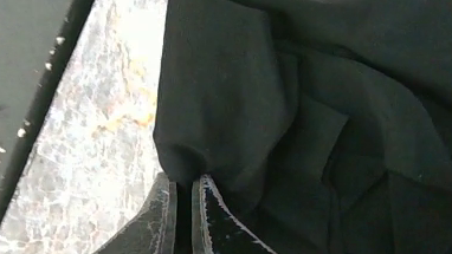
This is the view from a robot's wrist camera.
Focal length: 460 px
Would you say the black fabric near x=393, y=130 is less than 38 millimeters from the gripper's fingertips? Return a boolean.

False

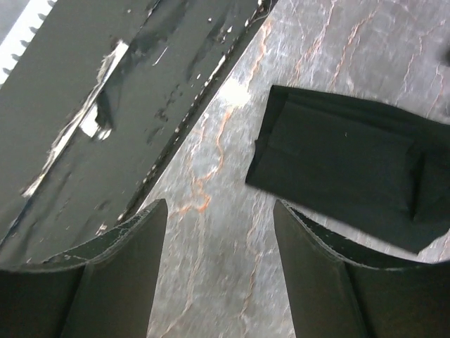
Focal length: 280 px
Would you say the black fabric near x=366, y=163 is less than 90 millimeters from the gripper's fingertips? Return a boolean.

False

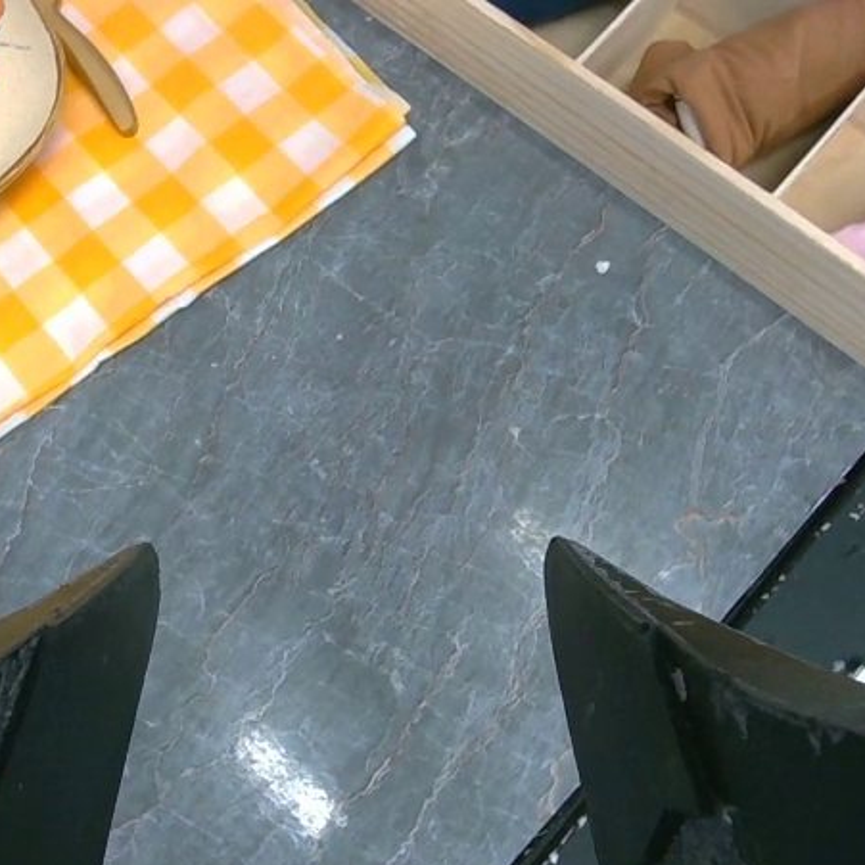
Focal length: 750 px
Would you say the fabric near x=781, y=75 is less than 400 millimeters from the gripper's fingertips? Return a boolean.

True

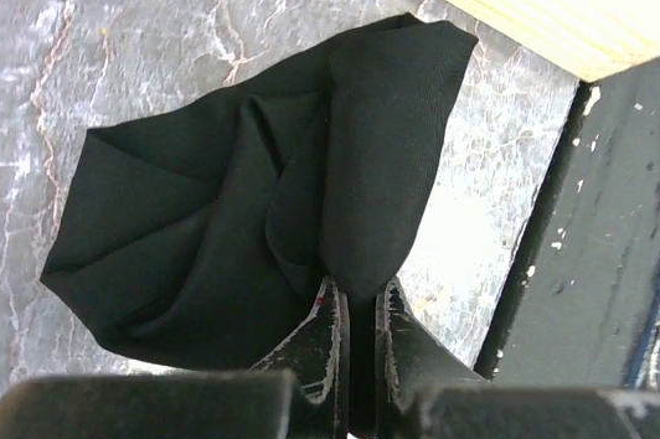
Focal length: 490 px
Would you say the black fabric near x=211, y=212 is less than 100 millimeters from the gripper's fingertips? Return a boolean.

True

